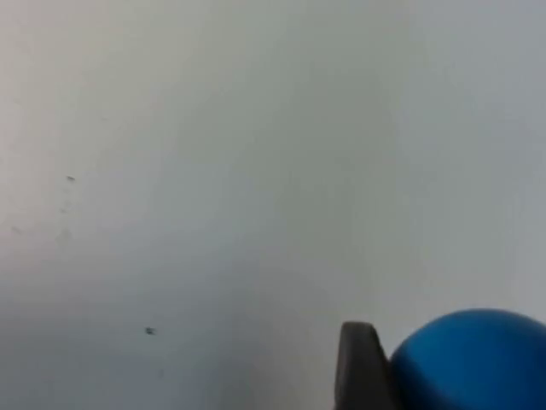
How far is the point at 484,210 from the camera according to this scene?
0.26 metres

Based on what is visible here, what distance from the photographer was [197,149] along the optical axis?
0.884 ft

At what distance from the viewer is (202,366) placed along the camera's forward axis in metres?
0.27

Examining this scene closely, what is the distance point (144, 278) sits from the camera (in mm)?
274

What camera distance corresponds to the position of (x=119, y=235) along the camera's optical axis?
0.27 metres

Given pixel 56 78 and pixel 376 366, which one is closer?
pixel 376 366

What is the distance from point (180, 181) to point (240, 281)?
0.06 m

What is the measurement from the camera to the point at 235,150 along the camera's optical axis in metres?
0.27

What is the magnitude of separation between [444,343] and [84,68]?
0.24m

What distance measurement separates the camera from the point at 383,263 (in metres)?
0.26

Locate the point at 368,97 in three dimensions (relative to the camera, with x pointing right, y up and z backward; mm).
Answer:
(48, 61, -261)

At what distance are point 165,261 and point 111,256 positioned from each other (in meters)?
0.03

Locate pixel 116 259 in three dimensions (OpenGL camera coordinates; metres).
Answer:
(-0.082, -0.021, -0.275)

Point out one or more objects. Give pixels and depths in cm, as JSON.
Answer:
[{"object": "blue ball", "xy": [469, 359], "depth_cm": 9.9}]

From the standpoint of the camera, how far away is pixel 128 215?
10.78 inches

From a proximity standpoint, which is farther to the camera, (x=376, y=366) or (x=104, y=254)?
(x=104, y=254)
